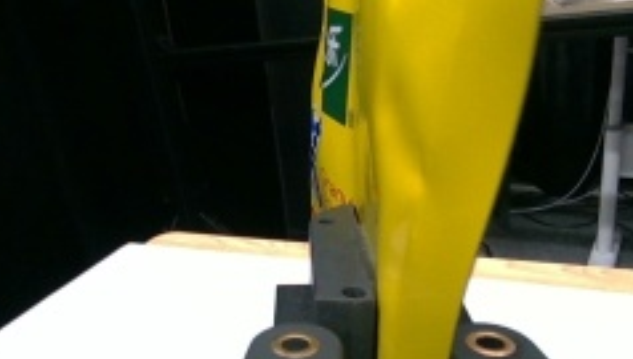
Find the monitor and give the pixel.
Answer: I'd need a view that shows the monitor, and this one doesn't.
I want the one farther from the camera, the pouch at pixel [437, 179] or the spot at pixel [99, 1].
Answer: the spot at pixel [99, 1]
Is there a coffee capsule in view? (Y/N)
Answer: N
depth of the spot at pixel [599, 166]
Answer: 1.803 meters
